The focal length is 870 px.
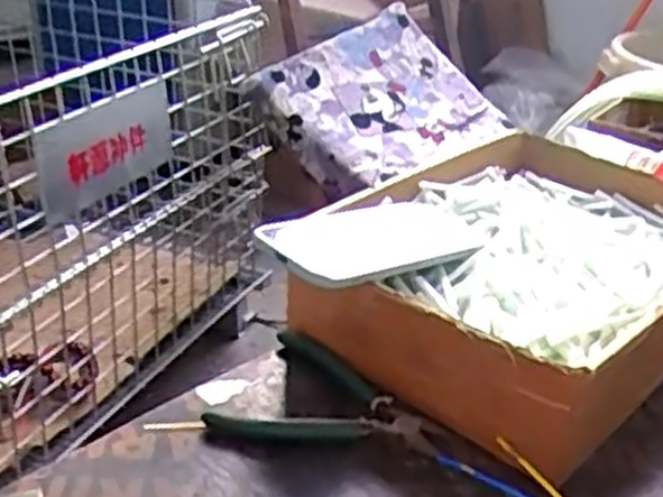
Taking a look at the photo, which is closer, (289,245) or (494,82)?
(289,245)

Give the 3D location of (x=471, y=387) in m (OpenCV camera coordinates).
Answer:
(0.087, 0.087, 0.536)

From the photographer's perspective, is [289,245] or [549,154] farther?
[549,154]

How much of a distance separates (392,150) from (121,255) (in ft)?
1.368

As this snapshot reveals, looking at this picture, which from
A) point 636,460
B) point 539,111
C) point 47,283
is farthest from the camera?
point 539,111

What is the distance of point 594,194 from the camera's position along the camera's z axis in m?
0.743

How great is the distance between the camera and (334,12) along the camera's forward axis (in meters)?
1.521

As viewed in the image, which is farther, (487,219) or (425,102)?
(425,102)

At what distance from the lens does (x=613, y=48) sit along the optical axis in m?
1.843

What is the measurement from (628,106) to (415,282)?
1.015m

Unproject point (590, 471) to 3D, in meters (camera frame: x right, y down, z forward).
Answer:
(0.164, 0.142, 0.541)

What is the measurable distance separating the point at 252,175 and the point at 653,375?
0.982 metres

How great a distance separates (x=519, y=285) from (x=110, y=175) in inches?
28.90

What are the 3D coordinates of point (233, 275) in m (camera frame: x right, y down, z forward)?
(-0.174, 0.048, 1.566)

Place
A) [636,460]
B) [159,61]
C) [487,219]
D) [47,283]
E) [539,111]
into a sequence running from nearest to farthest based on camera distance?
[636,460] → [487,219] → [47,283] → [159,61] → [539,111]

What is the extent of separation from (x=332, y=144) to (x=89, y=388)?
49.6cm

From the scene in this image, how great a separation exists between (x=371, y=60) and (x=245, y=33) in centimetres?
20.7

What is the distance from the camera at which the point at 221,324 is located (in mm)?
1495

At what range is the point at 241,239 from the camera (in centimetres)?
153.1

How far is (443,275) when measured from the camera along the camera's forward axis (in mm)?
604

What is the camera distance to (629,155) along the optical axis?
762mm

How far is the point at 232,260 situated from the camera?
1548mm

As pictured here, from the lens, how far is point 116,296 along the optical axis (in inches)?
49.08
